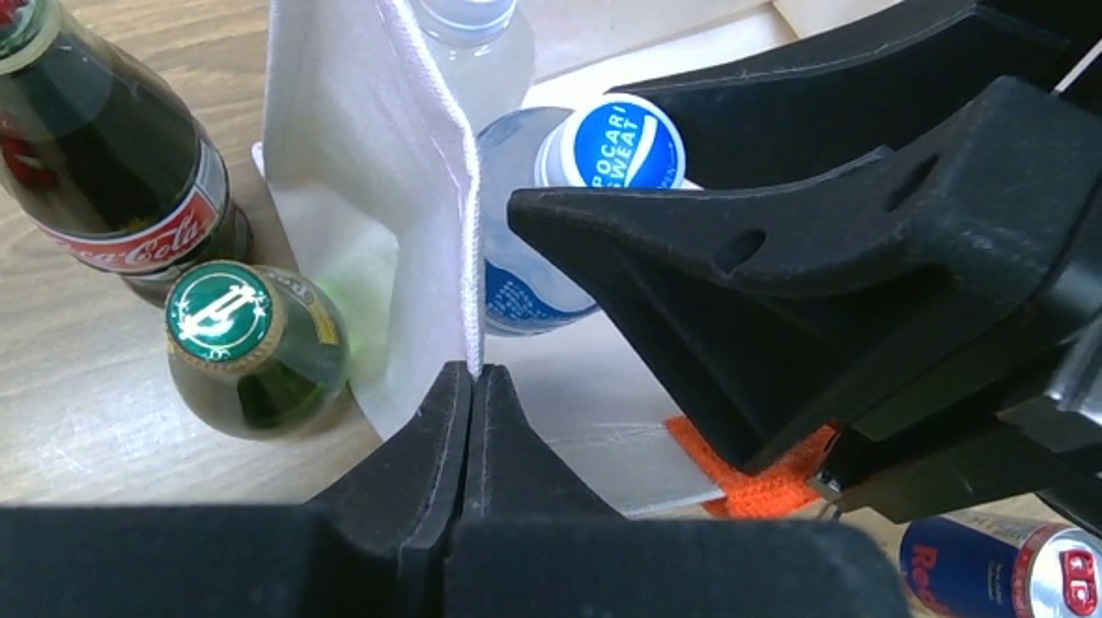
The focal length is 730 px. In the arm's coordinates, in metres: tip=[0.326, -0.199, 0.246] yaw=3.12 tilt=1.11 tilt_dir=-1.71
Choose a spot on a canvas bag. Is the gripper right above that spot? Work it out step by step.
Canvas bag: pixel (365, 168)
Going straight down, the gripper lands at: (388, 424)
Offset right in the picture ≈ -0.023 m
Offset up in the picture ≈ 0.064 m
Picture right, in the arm's axes = (cos(yaw), sin(yaw)) = (cos(3.12), sin(3.12)) = (-1.000, 0.022)
Picture up, in the arm's axes = (-sin(yaw), cos(yaw)) = (-0.022, -1.000)
Move = offset right · picture right + offset up · picture up = -0.023 · (-1.000, 0.022) + 0.064 · (-0.022, -1.000) = (0.022, -0.065) m
New position = tip + move = (0.326, -0.199) + (0.022, -0.065) = (0.348, -0.264) m
Distance to move = √(0.022² + (-0.065)²) = 0.069 m
Lined up (within 0.02 m)? 0.069 ≥ 0.02, so no
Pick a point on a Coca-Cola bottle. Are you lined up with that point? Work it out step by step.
Coca-Cola bottle: pixel (84, 150)
Going straight down, the gripper lands at: (388, 424)
Offset right in the picture ≈ -0.091 m
Offset up in the picture ≈ 0.058 m
Picture right, in the arm's axes = (cos(yaw), sin(yaw)) = (cos(3.12), sin(3.12)) = (-1.000, 0.022)
Picture up, in the arm's axes = (-sin(yaw), cos(yaw)) = (-0.022, -1.000)
Move = offset right · picture right + offset up · picture up = -0.091 · (-1.000, 0.022) + 0.058 · (-0.022, -1.000) = (0.090, -0.060) m
New position = tip + move = (0.326, -0.199) + (0.090, -0.060) = (0.416, -0.259) m
Distance to move = √(0.090² + (-0.060)²) = 0.108 m
Lined up (within 0.02 m)? 0.108 ≥ 0.02, so no
